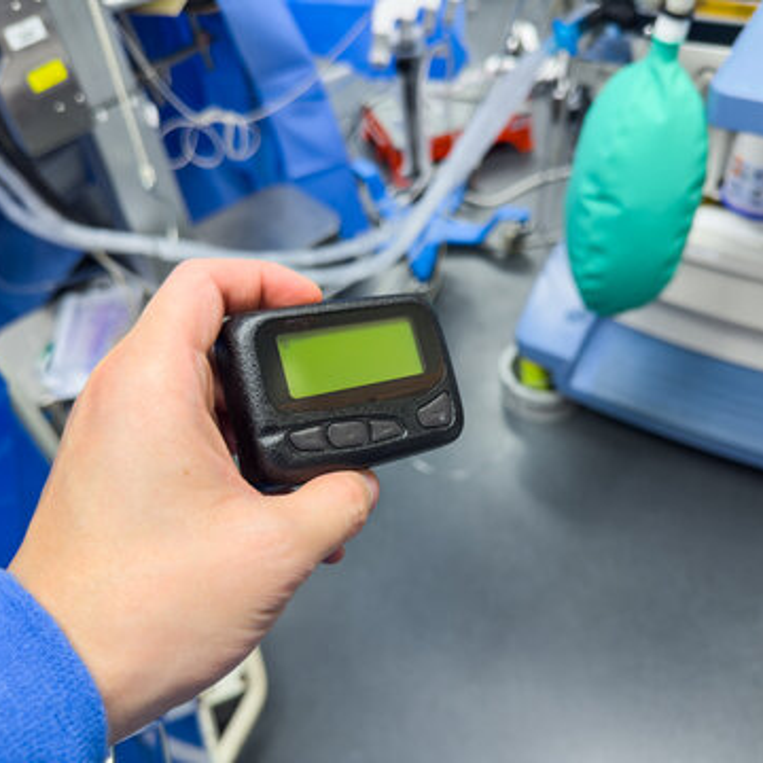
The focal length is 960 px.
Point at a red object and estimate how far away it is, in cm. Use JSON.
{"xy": [437, 143], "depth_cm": 171.9}
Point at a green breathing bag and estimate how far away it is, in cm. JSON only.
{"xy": [636, 183], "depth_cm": 92.7}
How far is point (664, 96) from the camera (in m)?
0.902
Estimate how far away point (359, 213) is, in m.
1.544
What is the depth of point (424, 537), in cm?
125.0
